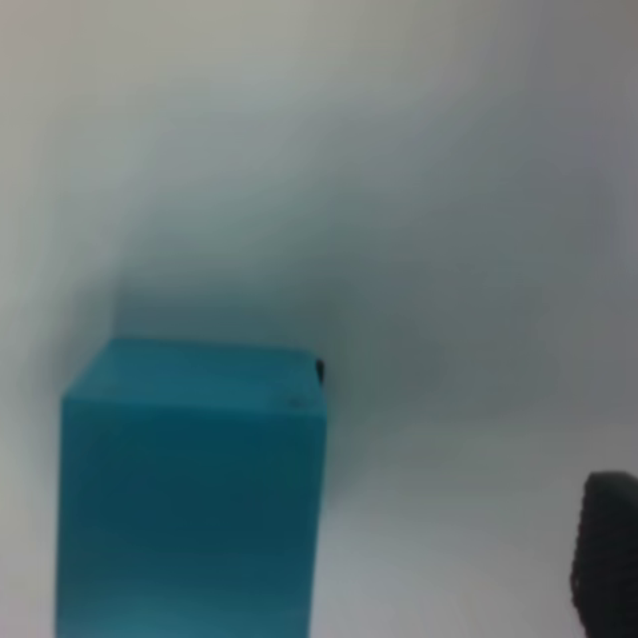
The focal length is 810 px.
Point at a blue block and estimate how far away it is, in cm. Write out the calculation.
Position in the image: (192, 443)
Edges: (60, 487), (320, 495)
Span in pixels = √((320 - 60)² + (495 - 487)²) = 260 px
True span ≈ 4.0 cm
Depth = focal length · true span / span in pixels = 810 · 4.0 / 260 = 12.5 cm
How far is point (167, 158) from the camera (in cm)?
15.6
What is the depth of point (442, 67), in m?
0.15
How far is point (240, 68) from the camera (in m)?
0.15
